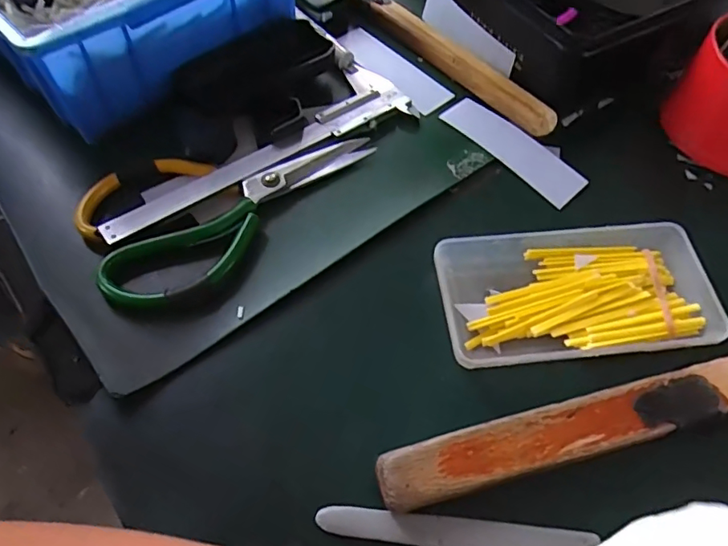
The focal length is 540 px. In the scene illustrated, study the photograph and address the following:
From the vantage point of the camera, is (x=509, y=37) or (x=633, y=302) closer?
(x=633, y=302)

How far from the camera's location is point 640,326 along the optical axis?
304 mm

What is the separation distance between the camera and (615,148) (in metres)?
0.393

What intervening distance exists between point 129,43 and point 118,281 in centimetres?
15.9

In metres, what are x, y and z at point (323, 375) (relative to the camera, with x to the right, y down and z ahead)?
(-0.022, 0.056, 0.292)

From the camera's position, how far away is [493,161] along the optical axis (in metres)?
0.375

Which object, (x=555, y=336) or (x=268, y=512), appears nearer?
(x=268, y=512)

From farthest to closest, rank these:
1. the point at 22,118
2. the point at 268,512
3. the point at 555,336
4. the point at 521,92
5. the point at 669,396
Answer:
the point at 22,118, the point at 521,92, the point at 555,336, the point at 669,396, the point at 268,512

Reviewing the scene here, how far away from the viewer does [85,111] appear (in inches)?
13.89

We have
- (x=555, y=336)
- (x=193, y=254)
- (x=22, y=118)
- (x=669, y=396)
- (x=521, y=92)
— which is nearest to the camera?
(x=669, y=396)

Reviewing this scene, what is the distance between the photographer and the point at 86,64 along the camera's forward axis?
0.339 m

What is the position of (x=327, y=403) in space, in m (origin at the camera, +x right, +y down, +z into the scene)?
(-0.020, 0.070, 0.288)

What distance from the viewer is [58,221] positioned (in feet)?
1.100

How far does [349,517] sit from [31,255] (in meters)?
0.240

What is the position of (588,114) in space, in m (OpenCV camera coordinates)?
(0.172, -0.121, 0.410)

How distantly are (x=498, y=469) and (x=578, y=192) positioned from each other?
0.204 meters

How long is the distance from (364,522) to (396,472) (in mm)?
29

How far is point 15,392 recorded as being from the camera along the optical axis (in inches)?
40.53

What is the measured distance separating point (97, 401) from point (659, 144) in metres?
0.408

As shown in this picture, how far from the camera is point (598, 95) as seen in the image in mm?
422

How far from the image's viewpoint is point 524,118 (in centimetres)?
38.2

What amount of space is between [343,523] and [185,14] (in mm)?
333

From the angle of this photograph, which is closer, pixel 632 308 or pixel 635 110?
pixel 632 308
